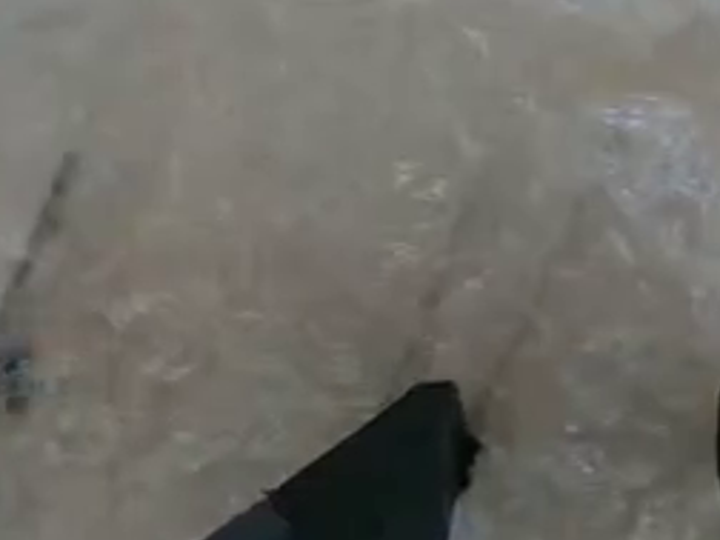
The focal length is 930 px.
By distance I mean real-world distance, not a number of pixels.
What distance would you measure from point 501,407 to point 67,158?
54 millimetres

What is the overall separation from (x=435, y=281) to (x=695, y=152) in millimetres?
33

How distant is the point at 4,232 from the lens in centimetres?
10.2

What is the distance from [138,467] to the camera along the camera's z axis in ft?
0.340

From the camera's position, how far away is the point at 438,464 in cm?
9.1

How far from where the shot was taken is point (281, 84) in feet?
0.334

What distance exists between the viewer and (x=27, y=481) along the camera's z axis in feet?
0.339

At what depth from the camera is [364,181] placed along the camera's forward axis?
0.335 feet

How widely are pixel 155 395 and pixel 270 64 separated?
1.49 inches

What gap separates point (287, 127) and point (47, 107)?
0.025 metres

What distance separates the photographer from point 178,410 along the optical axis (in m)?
0.103

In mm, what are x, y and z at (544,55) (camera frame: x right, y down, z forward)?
(21, -24, 101)

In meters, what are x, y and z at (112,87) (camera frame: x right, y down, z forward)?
(-0.026, -0.019, 0.102)

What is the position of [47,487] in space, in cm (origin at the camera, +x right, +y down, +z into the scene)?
(-3.3, 2.3, 10.4)

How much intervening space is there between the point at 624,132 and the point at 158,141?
0.051m

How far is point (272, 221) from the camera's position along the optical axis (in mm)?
103

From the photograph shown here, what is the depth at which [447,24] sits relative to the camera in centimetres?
10.1
